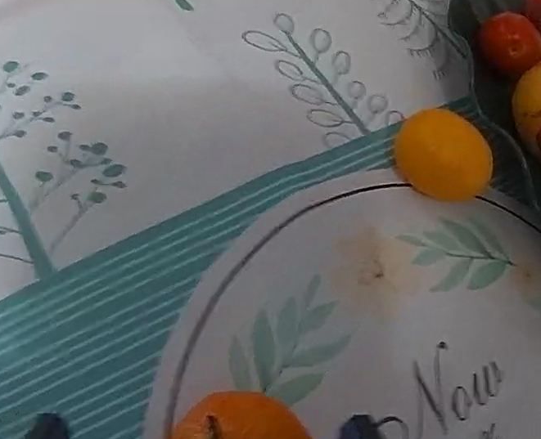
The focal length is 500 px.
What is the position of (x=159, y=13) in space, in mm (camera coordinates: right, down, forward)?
(-46, -92, 206)

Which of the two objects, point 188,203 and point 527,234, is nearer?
point 188,203

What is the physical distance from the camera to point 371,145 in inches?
7.55

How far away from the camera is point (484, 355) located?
0.16 m

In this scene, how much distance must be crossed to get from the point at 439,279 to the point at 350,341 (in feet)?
0.14

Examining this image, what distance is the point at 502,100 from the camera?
7.43 inches

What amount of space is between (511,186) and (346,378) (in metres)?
0.11

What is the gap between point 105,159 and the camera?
6.70 inches

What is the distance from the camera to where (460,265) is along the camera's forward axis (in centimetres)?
17.6

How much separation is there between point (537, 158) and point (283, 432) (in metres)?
0.15

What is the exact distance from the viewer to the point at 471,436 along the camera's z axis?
0.492 ft

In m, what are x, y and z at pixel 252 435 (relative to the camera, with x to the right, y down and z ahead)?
(-0.003, 0.050, 0.110)

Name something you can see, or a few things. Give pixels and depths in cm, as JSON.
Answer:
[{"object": "tablecloth", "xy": [36, 87], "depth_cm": 18.0}, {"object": "small yellow-orange fruit", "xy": [444, 153], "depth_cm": 16.5}, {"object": "dark green leaf-shaped plate", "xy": [486, 4], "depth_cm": 21.9}]

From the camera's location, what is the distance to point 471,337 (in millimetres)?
165

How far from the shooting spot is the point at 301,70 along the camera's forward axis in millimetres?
203

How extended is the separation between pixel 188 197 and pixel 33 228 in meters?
0.05

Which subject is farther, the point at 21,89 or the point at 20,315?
the point at 21,89
